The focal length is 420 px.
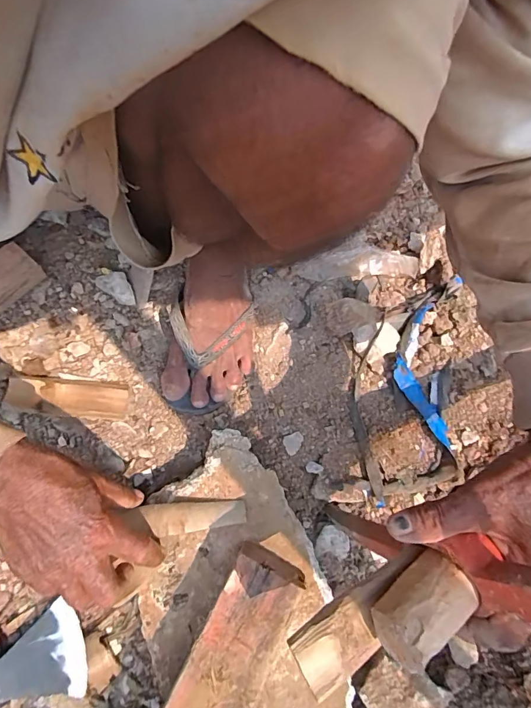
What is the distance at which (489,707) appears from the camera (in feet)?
1.267

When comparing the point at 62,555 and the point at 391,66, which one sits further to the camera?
the point at 62,555

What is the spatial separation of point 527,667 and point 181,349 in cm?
45.9

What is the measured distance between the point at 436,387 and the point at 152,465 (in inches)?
14.24

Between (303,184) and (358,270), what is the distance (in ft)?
1.476

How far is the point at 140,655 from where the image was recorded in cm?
42.8

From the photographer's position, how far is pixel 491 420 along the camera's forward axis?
52.3 cm

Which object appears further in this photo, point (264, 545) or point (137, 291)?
point (137, 291)

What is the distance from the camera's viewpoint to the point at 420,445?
0.510m

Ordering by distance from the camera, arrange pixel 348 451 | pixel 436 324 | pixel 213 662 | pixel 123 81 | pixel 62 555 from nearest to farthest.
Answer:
pixel 123 81 → pixel 62 555 → pixel 213 662 → pixel 348 451 → pixel 436 324

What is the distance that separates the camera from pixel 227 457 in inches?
17.07

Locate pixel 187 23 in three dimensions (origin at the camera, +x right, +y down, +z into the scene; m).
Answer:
(-0.017, -0.070, 0.089)

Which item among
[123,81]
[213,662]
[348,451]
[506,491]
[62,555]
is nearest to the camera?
[123,81]

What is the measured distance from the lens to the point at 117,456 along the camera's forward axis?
18.92 inches

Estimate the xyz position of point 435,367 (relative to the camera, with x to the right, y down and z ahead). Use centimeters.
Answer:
(22.0, 1.7, 54.2)

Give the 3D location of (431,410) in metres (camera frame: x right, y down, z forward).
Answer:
(0.204, 0.070, 0.514)

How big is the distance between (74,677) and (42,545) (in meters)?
0.197

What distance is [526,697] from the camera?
0.374 metres

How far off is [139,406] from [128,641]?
246 millimetres

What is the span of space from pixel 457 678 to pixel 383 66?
50.2 cm

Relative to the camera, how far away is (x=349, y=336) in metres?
0.553

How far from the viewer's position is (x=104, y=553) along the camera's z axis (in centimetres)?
32.5

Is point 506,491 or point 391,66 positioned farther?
point 506,491
